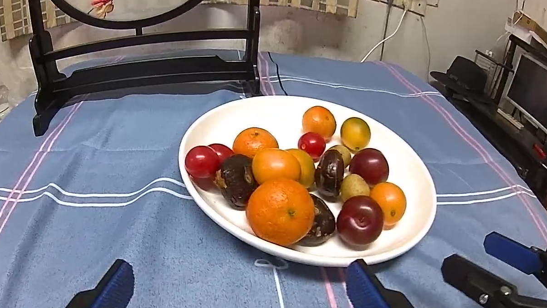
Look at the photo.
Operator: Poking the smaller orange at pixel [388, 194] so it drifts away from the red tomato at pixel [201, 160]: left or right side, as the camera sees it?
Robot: left
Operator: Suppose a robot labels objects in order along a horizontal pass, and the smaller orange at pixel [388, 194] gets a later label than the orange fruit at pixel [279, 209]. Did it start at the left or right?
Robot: left
